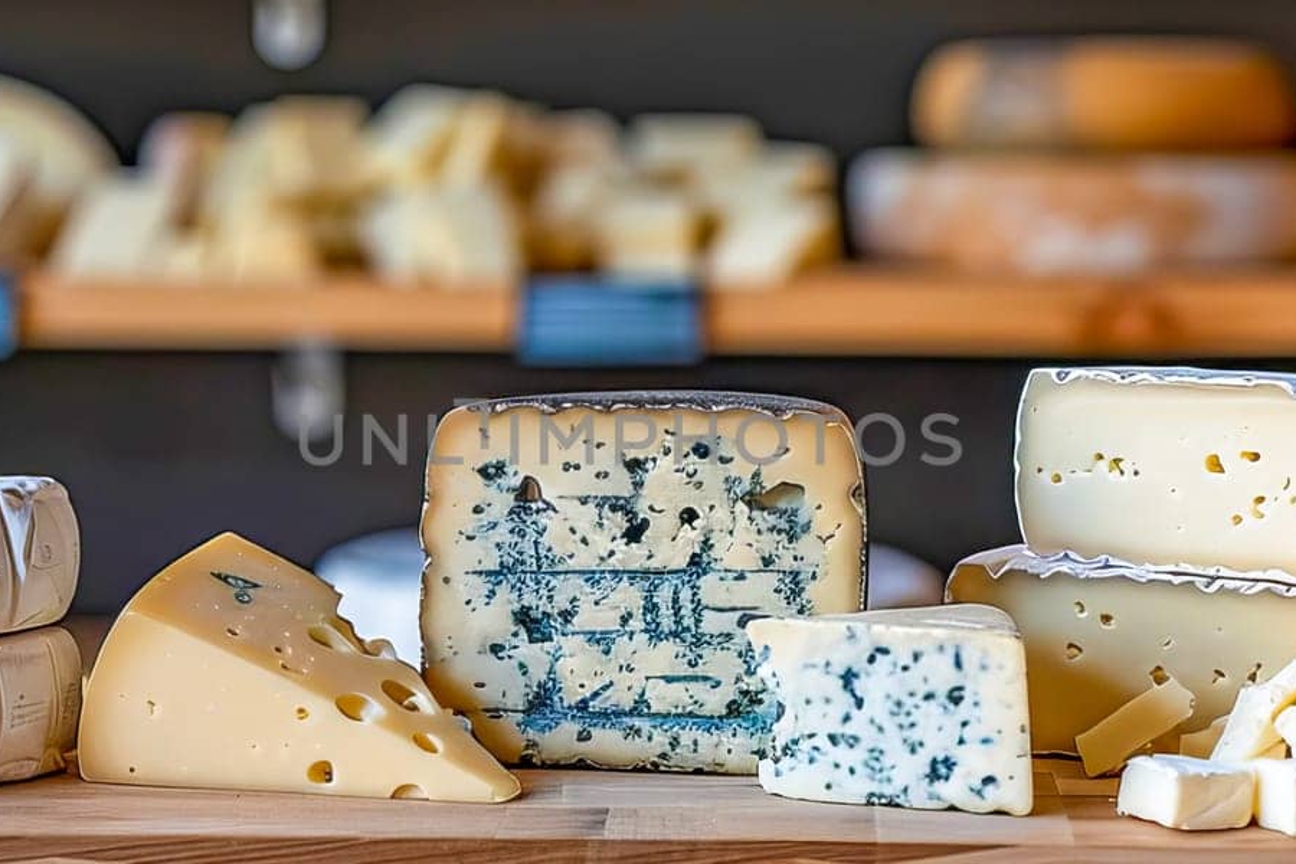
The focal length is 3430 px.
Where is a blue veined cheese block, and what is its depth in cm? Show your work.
Pixel: (631, 568)
Edge pixels: (428, 655), (861, 467)
Size in the image = sqrt((861 - 428)**2 + (655 - 467)**2) = 472 px
Actual size ~ 13.7 cm
Depth = focal length * actual size / size in the image = 3430 * 13.7 / 472 = 99.6 cm
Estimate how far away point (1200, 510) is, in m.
1.013
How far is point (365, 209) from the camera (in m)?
1.376
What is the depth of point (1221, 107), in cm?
131.3
